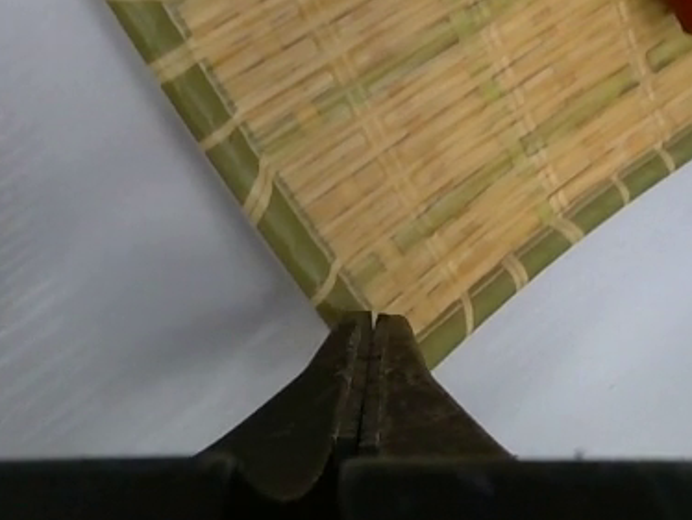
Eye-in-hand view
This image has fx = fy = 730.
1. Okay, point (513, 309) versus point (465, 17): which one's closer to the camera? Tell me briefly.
The nearer one is point (465, 17).
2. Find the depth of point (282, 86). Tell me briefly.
Looks like 0.149 meters.
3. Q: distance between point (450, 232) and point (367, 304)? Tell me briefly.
Approximately 0.027 meters.
